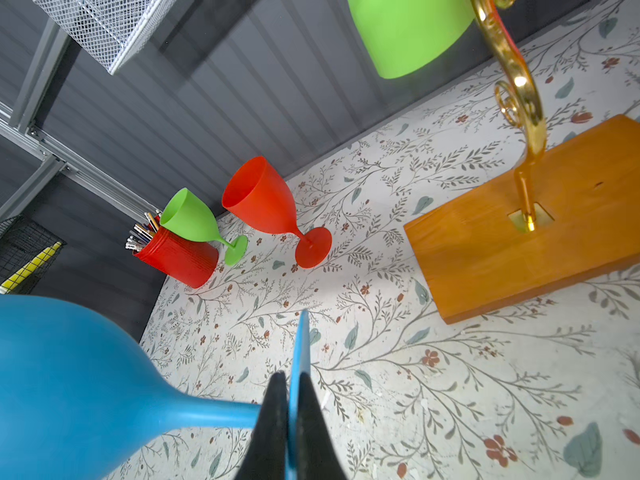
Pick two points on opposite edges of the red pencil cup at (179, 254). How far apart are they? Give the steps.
Real span ≈ 14.8 cm
Opposite edges: (151, 239), (212, 272)
Span in the image = sqrt((212 - 151)^2 + (272 - 239)^2) = 69 px
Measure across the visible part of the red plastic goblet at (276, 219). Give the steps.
Real span ≈ 18.5 cm
Opposite edges: (235, 173), (317, 264)
Span in the image = sqrt((317 - 235)^2 + (264 - 173)^2) = 122 px
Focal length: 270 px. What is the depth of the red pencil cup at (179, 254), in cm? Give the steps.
Depth = focal length * real span / span in the image = 270 * 14.8 / 69 = 57.9 cm
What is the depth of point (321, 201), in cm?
51.0
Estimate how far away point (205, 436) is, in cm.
40.0
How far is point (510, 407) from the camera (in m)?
0.214
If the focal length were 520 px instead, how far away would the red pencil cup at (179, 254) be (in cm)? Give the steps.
Depth = focal length * real span / span in the image = 520 * 14.8 / 69 = 111.5 cm
